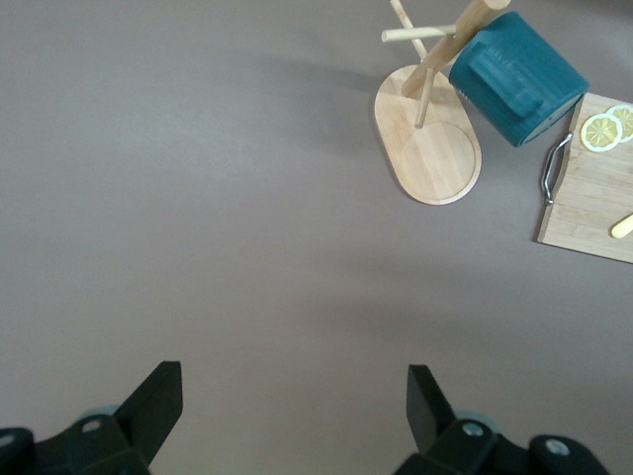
Question: Judging from the image, how far is the cup located at (x=513, y=74) from pixel (x=267, y=169)?
(A) 37.2 cm
(B) 79.9 cm
(C) 171.7 cm
Answer: A

Question: How far is the cup located at (x=513, y=74) from me, looking through this camera?
(A) 32.7 cm
(B) 20.0 cm
Answer: A

Question: Where along the depth axis is pixel (x=371, y=201), counting from the camera?
(A) 128.5 cm
(B) 61.2 cm
(C) 269.7 cm
Answer: B

Question: Give the depth of pixel (x=553, y=313) relative to the camera.
(A) 21.4 cm
(B) 12.3 cm
(C) 64.2 cm
(D) 37.1 cm
Answer: C

Question: How far does pixel (x=211, y=67) lie from the point of view of this shot?
(A) 122.5 cm
(B) 58.2 cm
Answer: B

